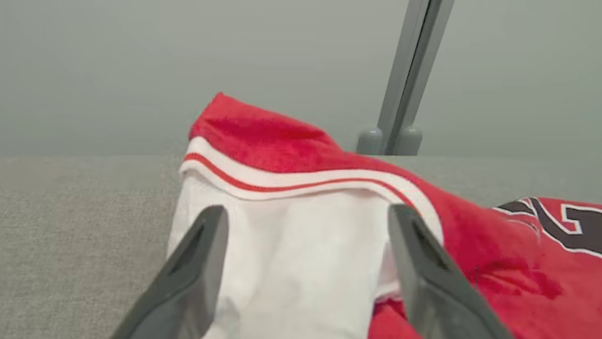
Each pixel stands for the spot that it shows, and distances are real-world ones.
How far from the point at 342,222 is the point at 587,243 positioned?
183 millimetres

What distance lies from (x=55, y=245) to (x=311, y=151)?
0.16 metres

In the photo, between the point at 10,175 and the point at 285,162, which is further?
the point at 10,175

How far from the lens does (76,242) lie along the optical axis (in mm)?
232

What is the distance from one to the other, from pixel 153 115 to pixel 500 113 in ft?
1.83

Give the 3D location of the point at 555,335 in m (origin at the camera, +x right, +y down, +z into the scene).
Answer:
(0.102, 0.066, 0.152)

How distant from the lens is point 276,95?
0.59m

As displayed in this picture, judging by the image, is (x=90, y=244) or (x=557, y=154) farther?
(x=557, y=154)

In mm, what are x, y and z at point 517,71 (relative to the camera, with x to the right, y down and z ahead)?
(344, -156, 633)

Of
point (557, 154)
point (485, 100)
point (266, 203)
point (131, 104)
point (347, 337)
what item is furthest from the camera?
point (557, 154)

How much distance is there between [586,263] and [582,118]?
24.15 inches

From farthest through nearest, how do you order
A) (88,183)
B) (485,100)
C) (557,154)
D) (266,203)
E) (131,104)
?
1. (557,154)
2. (485,100)
3. (131,104)
4. (88,183)
5. (266,203)

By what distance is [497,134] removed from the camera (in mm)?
705

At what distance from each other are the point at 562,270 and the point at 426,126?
1.641 ft

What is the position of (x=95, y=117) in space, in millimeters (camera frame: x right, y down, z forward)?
(-286, -73, 579)

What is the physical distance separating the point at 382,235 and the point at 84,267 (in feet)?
0.54

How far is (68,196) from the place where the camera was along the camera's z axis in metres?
0.27

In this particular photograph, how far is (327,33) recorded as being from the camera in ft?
1.81

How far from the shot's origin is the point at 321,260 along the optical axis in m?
0.14

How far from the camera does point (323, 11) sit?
53.5 cm

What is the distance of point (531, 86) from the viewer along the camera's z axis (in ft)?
2.15

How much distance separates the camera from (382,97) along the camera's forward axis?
0.62 metres

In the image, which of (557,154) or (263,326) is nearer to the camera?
(263,326)
